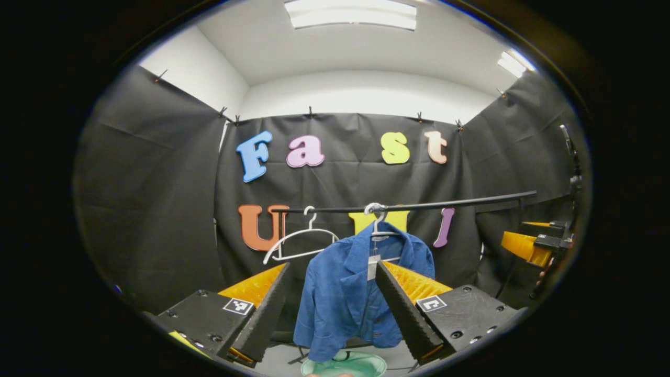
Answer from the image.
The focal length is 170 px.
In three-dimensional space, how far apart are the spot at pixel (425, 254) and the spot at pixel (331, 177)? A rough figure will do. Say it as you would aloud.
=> Six hundred forty-six millimetres.
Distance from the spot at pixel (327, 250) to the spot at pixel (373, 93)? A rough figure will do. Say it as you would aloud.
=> One thousand eight hundred eighty-five millimetres.
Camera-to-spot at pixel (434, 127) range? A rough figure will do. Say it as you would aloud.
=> Nine hundred twenty-four millimetres.
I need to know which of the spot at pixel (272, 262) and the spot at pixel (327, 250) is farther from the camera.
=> The spot at pixel (272, 262).
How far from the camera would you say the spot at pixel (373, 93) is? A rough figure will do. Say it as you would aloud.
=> One thousand five hundred forty-four millimetres.
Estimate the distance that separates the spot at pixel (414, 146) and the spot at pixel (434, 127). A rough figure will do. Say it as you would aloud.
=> Two hundred seventy-five millimetres.
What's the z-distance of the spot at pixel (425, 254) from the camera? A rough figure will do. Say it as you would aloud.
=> Four hundred sixteen millimetres.
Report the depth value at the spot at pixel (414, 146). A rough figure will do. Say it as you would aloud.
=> Nine hundred fifteen millimetres.
